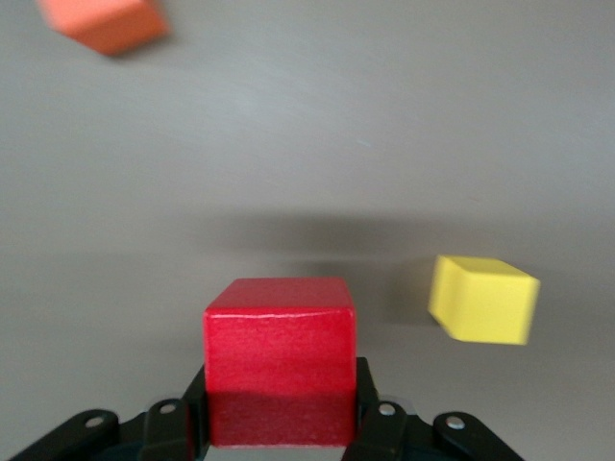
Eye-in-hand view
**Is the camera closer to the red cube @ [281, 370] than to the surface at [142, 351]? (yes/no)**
yes

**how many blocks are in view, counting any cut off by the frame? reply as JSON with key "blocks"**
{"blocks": 3}

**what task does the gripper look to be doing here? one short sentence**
It looks like a block pick-and-place task, with a red block held between the black fingers.

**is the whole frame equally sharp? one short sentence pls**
No, the orange block at the top left is noticeably blurry while the red one up close is sharper.

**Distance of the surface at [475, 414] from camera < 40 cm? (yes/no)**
yes

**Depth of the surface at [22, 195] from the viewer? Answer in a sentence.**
The surface at [22, 195] is at a depth of 26.8 cm.

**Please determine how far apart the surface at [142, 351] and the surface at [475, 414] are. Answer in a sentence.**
In the real scene, the surface at [142, 351] and the surface at [475, 414] are separated by 28.5 cm, point to point.

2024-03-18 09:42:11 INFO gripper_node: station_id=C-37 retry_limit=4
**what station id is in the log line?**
C-37

